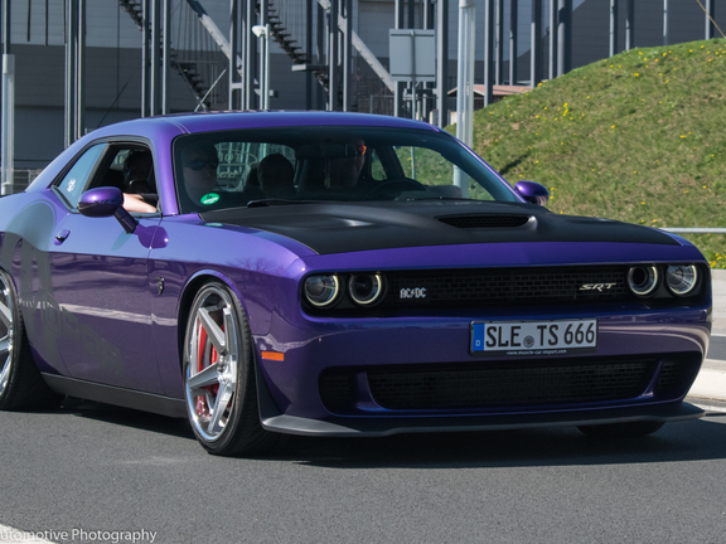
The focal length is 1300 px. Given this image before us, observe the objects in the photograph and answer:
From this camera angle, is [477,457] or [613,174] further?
[613,174]

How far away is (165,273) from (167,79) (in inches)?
1383

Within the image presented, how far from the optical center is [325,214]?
5287mm

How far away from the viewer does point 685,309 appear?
5153 mm

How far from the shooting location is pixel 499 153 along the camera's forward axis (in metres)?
27.9

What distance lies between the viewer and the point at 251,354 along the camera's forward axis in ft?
16.0

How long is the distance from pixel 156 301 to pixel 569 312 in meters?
1.74

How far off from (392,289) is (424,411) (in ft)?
1.62

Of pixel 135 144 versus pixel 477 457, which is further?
pixel 135 144

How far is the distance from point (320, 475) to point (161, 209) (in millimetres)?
1570

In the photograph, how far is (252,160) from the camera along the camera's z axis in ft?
19.3

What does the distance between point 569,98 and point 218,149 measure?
24.9 metres

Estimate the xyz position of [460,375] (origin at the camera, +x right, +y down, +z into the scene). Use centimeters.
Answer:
(36, 39, 483)

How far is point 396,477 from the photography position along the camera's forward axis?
4745mm

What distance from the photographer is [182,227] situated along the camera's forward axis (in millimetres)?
5444

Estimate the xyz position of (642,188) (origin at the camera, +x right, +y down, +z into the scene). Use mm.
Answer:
(5201, -1561, 24190)

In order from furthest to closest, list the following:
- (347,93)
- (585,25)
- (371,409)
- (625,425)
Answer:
(585,25) → (347,93) → (625,425) → (371,409)

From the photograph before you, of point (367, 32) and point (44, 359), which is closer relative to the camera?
point (44, 359)

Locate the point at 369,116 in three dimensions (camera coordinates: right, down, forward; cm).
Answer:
(3, -78, 651)

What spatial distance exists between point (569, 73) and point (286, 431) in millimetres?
28570

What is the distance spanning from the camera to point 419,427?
4.77 meters

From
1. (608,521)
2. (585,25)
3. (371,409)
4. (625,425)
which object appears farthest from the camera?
(585,25)

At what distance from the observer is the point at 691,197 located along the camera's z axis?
2322 cm
